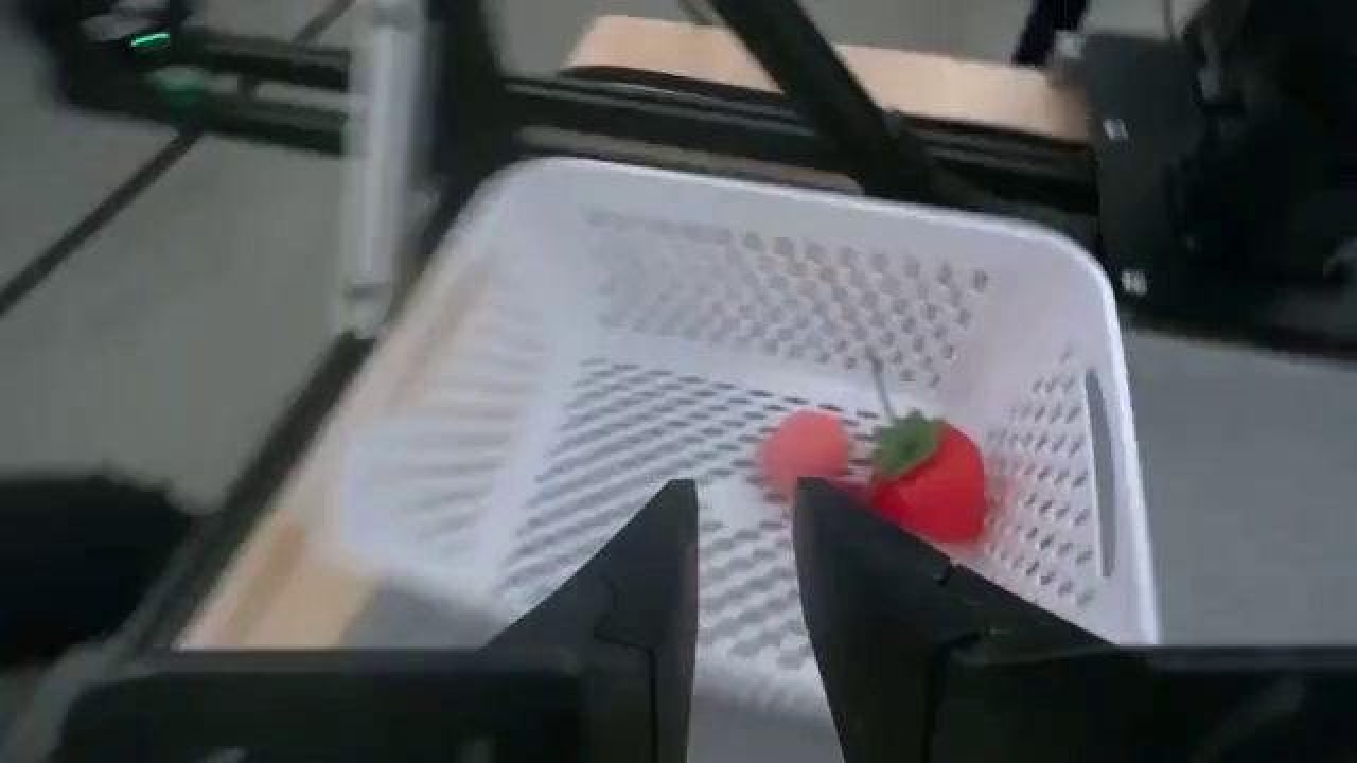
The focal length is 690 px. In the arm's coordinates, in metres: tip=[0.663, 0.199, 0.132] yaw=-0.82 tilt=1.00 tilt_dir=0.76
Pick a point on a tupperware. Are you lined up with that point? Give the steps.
Tupperware: at (635, 318)
Going straight down, the gripper lands at: (717, 695)
Error right in the picture ≈ -0.031 m
Error up in the picture ≈ 0.137 m
Picture right, in the arm's axes = (cos(yaw), sin(yaw)) = (cos(-0.82), sin(-0.82)) = (0.682, -0.731)
Picture up, in the arm's axes = (-sin(yaw), cos(yaw)) = (0.731, 0.682)
Move = error right · picture right + error up · picture up = -0.031 · (0.682, -0.731) + 0.137 · (0.731, 0.682) = (0.079, 0.116) m
Target = tip + move = (0.663, 0.199) + (0.079, 0.116) = (0.742, 0.315) m
Distance to move = √(0.079² + 0.116²) = 0.140 m
Lined up (within 0.02 m)? 0.140 ≥ 0.02, so no
